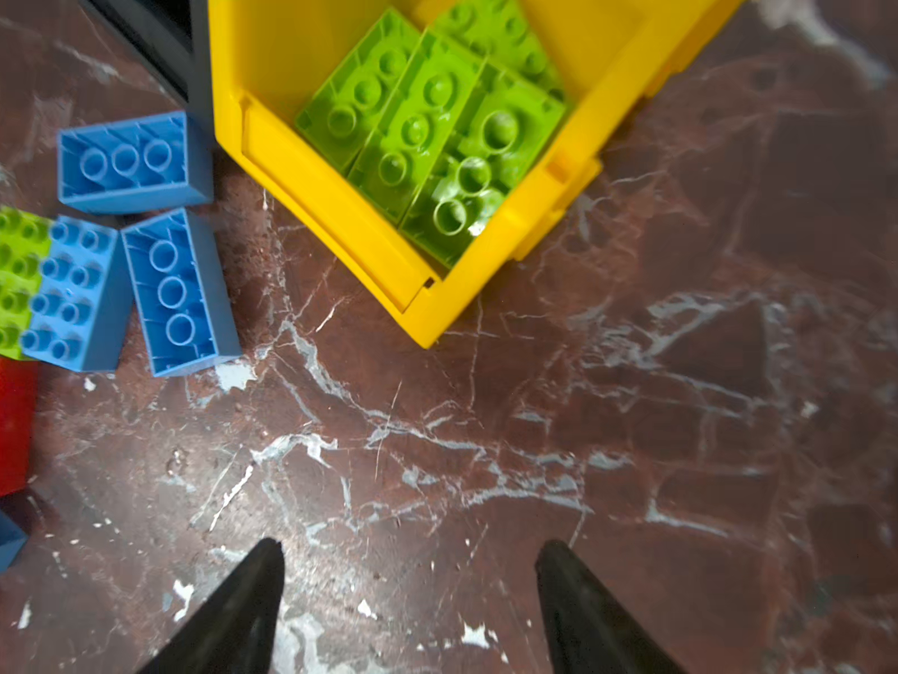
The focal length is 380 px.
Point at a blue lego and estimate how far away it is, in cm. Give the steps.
Position in the image: (136, 164)
Opposite edges: (58, 176), (211, 155)
Apparent span = sqrt((211 - 58)**2 + (176 - 155)**2) = 154 px
True span ~ 7.0 cm
Distance from the camera = focal length * true span / apparent span = 380 * 7.0 / 154 = 17.3 cm
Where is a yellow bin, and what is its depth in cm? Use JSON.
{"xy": [645, 33], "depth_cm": 9.6}
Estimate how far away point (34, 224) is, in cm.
17.6
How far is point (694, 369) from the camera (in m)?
0.163
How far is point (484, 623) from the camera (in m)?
0.167
